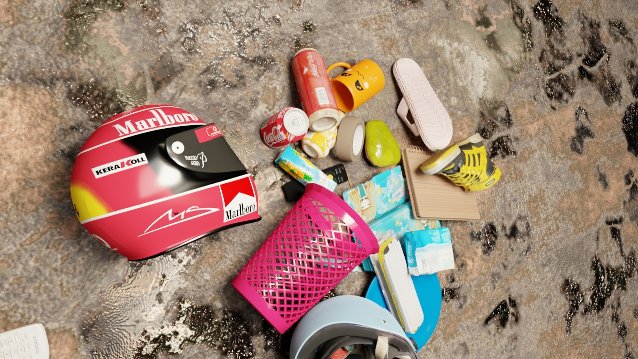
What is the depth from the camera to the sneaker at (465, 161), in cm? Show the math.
Edges: (422, 171), (481, 137)
Real span across the view ≈ 15.2 cm
Span in pixels = √((481 − 422)² + (171 − 137)²) = 68 px
Focal length ≈ 460 px
Distance = focal length × real span / span in pixels = 460 × 15.2 / 68 = 102.8 cm
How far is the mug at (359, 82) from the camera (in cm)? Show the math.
Edges: (332, 90), (383, 74)
Real span across the view ≈ 11.4 cm
Span in pixels = √((383 − 332)² + (90 − 74)²) = 53 px
Distance = focal length × real span / span in pixels = 460 × 11.4 / 53 = 98.9 cm
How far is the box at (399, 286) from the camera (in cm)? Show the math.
Edges: (383, 240), (414, 333)
Real span across the view ≈ 20.1 cm
Span in pixels = √((414 − 383)² + (333 − 240)²) = 98 px
Distance = focal length × real span / span in pixels = 460 × 20.1 / 98 = 94.3 cm
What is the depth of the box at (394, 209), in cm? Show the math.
Edges: (343, 193), (440, 226)
Real span across the view ≈ 22.3 cm
Span in pixels = √((440 − 343)² + (226 − 193)²) = 102 px
Distance = focal length × real span / span in pixels = 460 × 22.3 / 102 = 100.6 cm
